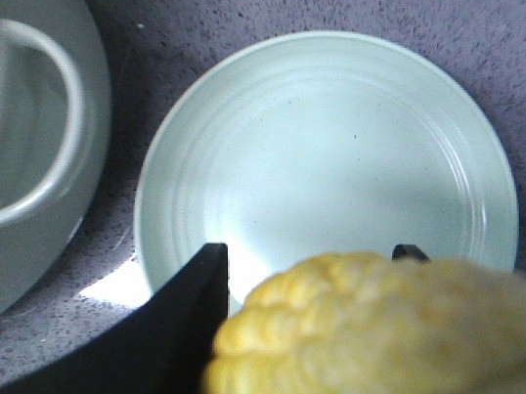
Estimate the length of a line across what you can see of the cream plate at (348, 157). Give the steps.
Actual size ≈ 19.0 cm
Endpoints: (139, 183), (497, 139)
Size in the image = √((497 − 139)² + (183 − 139)²) = 361 px
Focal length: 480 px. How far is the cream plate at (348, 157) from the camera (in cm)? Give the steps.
Depth = focal length × actual size / size in the image = 480 × 19.0 / 361 = 25.3 cm
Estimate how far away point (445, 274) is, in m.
0.085
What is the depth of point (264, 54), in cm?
26.8
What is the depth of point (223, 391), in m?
0.110
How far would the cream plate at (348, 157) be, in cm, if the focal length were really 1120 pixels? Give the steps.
Depth = focal length × actual size / size in the image = 1120 × 19.0 / 361 = 58.9 cm
